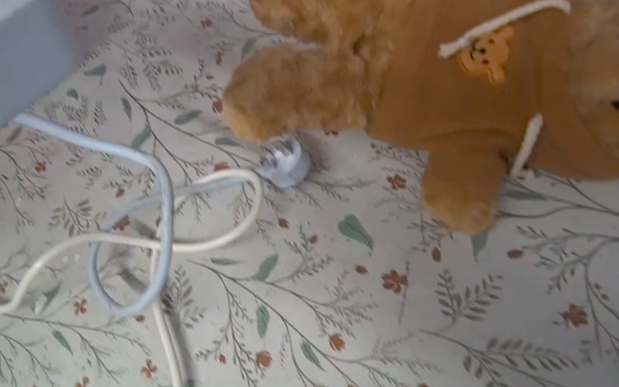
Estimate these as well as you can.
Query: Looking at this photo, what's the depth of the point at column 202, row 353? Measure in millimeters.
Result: about 277 mm
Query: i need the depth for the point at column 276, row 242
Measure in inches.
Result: about 12.8 in
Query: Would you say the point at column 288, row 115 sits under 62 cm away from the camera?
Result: yes
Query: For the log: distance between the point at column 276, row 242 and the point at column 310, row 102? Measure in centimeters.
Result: about 10.7 cm
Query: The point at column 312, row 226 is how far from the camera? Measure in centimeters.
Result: about 33.2 cm
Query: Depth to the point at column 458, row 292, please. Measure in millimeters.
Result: about 307 mm
